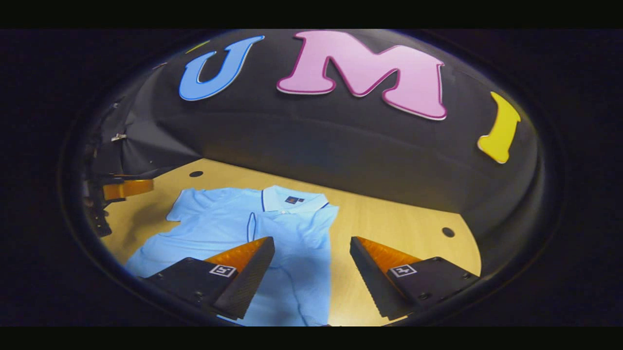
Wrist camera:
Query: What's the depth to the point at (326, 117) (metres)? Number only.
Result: 0.306
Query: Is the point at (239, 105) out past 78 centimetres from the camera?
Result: no
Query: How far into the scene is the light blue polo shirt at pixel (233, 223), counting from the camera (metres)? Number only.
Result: 0.294
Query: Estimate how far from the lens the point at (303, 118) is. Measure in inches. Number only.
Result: 12.7
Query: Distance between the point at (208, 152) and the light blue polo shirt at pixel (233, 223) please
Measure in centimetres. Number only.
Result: 44.9
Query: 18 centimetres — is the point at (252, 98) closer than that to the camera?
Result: no
